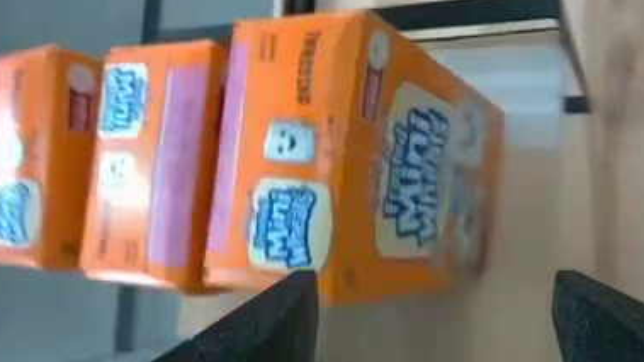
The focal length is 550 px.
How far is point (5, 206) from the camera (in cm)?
17.7
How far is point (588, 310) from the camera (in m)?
0.09
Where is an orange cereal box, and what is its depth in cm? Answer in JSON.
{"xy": [153, 167], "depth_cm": 15.3}
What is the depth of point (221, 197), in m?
0.14
